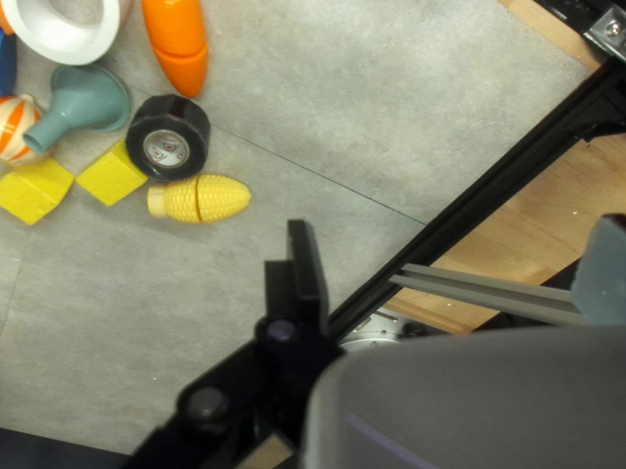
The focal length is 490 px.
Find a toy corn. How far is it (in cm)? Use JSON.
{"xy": [201, 198], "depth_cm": 36.2}
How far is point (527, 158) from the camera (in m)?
0.35
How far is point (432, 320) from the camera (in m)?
0.49
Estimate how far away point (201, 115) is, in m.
0.34
